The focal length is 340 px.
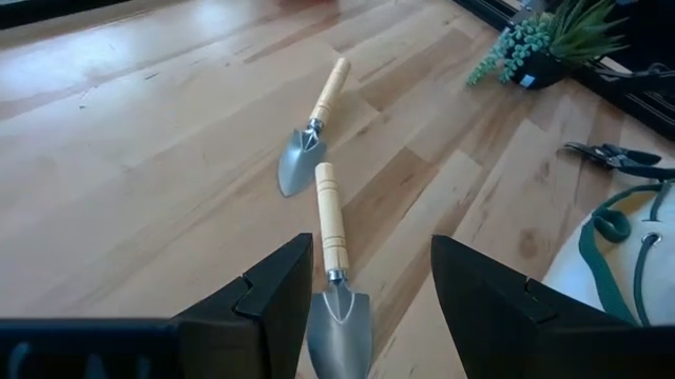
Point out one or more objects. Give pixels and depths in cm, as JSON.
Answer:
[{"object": "blade", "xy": [340, 323], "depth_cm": 22.6}]

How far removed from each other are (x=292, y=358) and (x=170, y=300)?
16.2cm

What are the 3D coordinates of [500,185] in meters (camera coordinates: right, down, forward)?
(0.171, -0.007, 0.363)

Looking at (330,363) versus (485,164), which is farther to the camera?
(485,164)

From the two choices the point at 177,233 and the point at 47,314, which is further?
the point at 177,233

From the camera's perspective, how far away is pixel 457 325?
3.38 inches

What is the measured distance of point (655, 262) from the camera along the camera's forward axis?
0.178 meters

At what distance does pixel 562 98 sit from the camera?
1.702ft

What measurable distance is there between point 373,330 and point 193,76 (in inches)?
10.95

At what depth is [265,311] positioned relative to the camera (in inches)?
2.39

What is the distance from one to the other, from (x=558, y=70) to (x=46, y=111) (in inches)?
22.35

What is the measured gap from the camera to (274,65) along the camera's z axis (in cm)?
36.7

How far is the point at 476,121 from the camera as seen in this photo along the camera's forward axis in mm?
417

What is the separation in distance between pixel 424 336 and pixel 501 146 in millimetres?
258

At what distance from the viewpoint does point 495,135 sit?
41.2 cm

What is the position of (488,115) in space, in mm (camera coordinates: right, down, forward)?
(190, -98, 434)

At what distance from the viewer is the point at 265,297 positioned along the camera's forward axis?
0.212 feet

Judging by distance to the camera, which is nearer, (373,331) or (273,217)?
(373,331)
